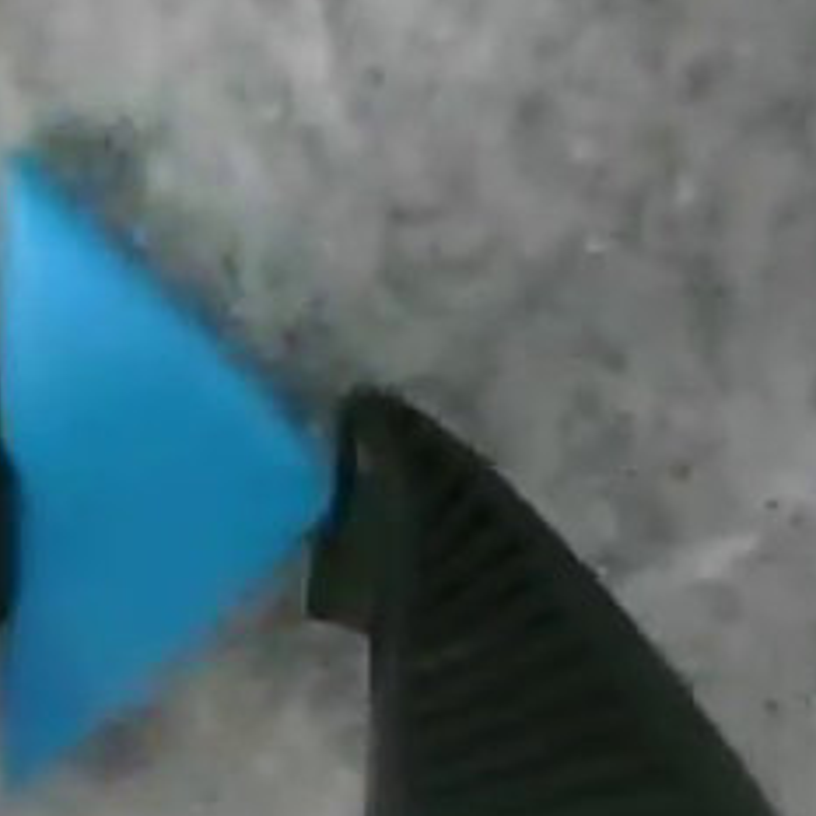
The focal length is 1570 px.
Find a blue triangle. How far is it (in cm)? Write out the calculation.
Pixel: (169, 481)
Opposite edges: (16, 471), (328, 468)
Size in pixels = √((328 - 16)² + (471 - 468)²) = 312 px
Physical size ≈ 2.2 cm
Distance from the camera = focal length · physical size / size in pixels = 1570 · 2.2 / 312 = 11.1 cm
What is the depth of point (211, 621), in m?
0.113
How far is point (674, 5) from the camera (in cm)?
11.5
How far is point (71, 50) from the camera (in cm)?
11.3
